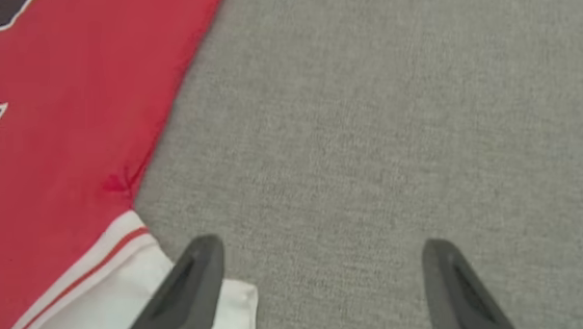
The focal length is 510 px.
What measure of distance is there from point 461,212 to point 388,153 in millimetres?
41

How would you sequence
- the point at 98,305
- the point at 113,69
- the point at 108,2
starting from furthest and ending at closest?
1. the point at 108,2
2. the point at 113,69
3. the point at 98,305

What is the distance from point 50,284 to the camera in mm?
196

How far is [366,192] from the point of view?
21.5 cm

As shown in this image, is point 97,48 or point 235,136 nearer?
point 235,136

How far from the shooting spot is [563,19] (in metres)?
0.275

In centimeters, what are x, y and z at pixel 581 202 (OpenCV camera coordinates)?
(12.1, 1.6, 20.9)

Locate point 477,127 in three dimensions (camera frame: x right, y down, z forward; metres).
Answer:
(0.084, -0.017, 0.232)

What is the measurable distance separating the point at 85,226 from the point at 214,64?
102mm

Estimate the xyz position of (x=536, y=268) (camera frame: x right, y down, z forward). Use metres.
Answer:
(0.095, 0.040, 0.194)

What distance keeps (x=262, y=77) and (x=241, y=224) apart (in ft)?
0.263

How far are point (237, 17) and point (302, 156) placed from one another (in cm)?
9.9

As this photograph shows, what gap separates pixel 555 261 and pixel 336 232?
0.285 feet

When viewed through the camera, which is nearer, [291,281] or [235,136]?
[291,281]

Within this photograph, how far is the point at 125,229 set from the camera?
19.6 cm

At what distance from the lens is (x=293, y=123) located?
0.236 m

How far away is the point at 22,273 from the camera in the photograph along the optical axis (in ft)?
0.662

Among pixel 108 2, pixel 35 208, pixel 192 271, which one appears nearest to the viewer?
pixel 192 271

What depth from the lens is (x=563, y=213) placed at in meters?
0.206

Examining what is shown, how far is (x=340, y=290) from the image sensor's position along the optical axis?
19.2 cm

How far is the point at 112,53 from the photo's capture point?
264mm

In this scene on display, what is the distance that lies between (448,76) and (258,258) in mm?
130

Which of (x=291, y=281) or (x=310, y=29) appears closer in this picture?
(x=291, y=281)
